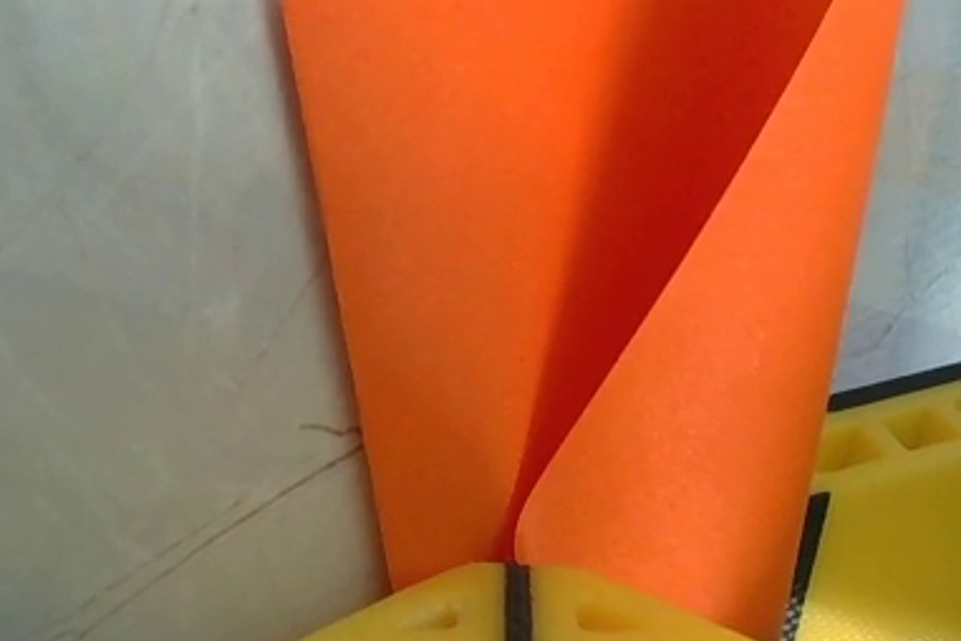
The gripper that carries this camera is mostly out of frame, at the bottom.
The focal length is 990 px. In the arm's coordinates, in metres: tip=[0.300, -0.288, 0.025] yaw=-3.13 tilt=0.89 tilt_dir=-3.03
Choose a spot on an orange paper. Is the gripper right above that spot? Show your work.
Orange paper: at (576, 220)
Where the gripper would land: (463, 590)
Gap right in the picture ≈ 0.009 m
Gap up in the picture ≈ 0.037 m
Picture right, in the arm's axes = (cos(yaw), sin(yaw)) = (cos(-3.13), sin(-3.13)) = (-1.000, -0.012)
Picture up, in the arm's axes = (-sin(yaw), cos(yaw)) = (0.012, -1.000)
Move = gap right * picture right + gap up * picture up = 0.009 * (-1.000, -0.012) + 0.037 * (0.012, -1.000) = (-0.009, -0.037) m
New position = tip + move = (0.300, -0.288) + (-0.009, -0.037) = (0.291, -0.325) m
Length of the move = sqrt((-0.009)^2 + (-0.037)^2) = 0.038 m
Lined up (within 0.02 m)? 0.038 >= 0.02, so no
